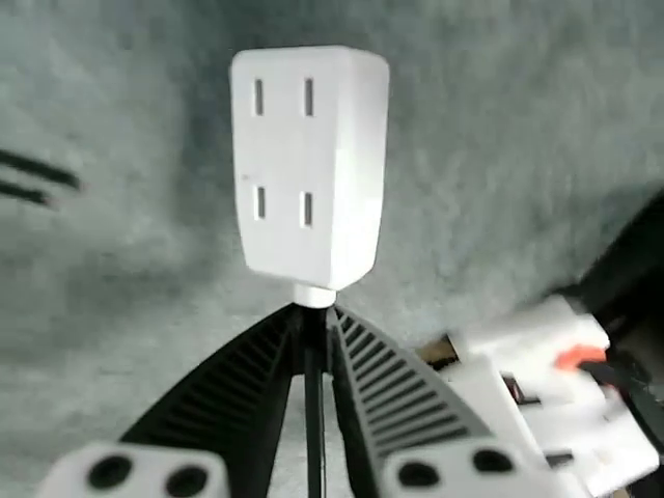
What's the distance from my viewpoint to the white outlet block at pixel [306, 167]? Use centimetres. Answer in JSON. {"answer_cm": 9.6}
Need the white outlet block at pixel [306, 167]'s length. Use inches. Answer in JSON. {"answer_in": 2.4}
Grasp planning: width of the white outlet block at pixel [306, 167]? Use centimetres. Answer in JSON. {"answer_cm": 3.3}
